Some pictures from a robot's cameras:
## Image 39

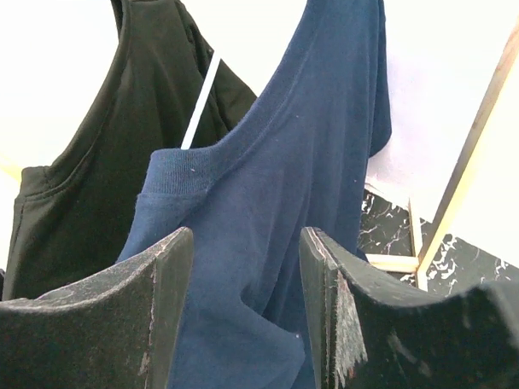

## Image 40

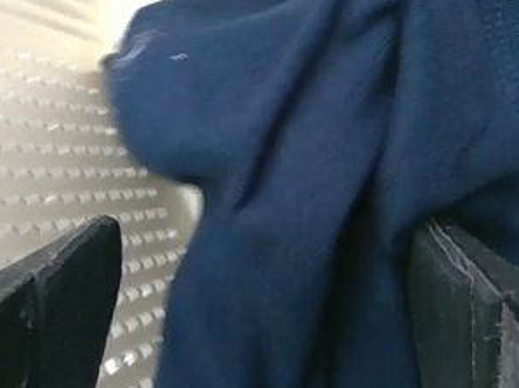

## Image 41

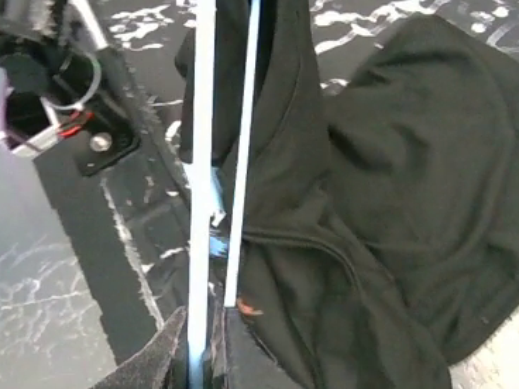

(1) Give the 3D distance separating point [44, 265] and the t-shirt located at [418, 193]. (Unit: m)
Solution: 0.351 m
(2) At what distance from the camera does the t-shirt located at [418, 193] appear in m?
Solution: 0.429 m
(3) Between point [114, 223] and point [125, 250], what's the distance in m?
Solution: 0.029 m
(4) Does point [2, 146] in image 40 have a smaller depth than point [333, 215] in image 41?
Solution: Yes
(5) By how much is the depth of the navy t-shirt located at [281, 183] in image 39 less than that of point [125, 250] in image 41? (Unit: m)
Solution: 0.250 m
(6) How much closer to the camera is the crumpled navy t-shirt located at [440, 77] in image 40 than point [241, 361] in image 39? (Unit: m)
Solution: 0.128 m
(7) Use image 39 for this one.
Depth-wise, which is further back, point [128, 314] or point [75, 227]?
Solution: Point [75, 227]
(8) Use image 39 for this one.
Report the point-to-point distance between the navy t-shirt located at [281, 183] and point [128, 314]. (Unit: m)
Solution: 0.189 m
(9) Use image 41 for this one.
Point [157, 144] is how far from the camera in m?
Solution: 0.537 m
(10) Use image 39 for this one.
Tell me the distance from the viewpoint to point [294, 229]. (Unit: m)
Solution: 0.318 m
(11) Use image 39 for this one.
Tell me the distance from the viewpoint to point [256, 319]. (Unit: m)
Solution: 0.220 m
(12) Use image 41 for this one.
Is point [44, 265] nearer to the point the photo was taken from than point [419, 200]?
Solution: No
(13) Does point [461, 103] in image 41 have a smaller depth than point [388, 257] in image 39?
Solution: Yes
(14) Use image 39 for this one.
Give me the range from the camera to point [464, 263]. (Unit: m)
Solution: 0.545 m
